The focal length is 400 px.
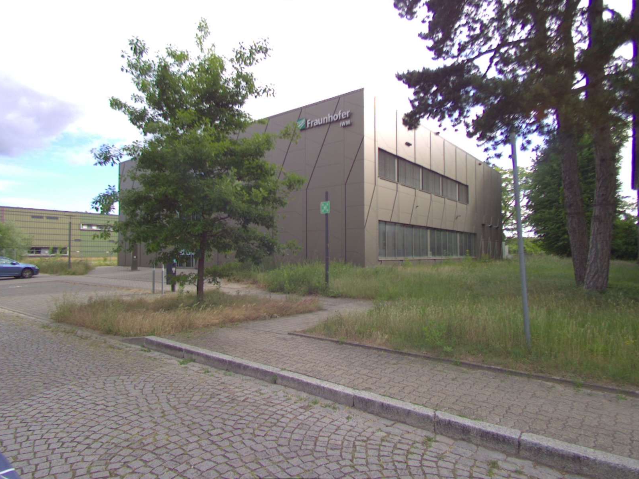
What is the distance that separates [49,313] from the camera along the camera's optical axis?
10.6 meters

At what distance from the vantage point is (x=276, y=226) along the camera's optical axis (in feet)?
31.9

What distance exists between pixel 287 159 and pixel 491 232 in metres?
26.7

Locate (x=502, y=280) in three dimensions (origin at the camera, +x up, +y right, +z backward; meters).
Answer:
(-1.58, 7.30, -16.56)

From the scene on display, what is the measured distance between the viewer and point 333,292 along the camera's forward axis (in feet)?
43.8

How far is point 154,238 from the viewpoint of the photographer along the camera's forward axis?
29.5 feet

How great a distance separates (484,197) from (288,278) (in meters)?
30.5

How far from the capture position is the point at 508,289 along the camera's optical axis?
12881mm

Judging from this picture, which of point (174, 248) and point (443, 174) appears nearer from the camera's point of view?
point (174, 248)

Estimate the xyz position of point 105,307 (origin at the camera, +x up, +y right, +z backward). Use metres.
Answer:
(-1.51, -4.89, -8.78)

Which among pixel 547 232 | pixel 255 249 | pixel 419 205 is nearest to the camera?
pixel 255 249

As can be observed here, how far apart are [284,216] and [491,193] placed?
124 feet

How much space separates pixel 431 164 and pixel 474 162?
1085 centimetres

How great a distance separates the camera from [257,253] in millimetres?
9765

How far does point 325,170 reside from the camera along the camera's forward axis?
2289 centimetres

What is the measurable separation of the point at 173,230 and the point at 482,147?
809cm

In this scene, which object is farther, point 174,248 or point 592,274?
point 592,274

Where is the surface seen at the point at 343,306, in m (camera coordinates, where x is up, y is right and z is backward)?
(-1.80, 0.64, -11.07)

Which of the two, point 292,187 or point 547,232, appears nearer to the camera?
point 292,187

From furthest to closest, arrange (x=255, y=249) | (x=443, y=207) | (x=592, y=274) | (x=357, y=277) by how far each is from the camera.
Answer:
(x=443, y=207)
(x=357, y=277)
(x=592, y=274)
(x=255, y=249)

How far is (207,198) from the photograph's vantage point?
887 cm

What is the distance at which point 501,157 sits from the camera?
1073 centimetres

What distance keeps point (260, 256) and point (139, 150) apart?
170 inches
